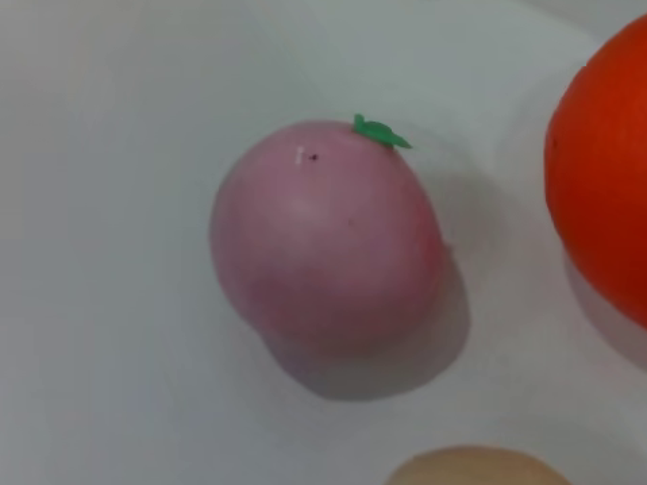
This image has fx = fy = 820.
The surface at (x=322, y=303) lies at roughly 20.5 centimeters from the camera.
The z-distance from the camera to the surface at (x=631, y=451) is 22.4 centimeters.
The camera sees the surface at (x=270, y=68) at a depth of 27.7 centimeters.
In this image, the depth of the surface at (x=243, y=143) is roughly 27.1 centimeters.
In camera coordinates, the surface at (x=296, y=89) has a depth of 27.3 centimeters.
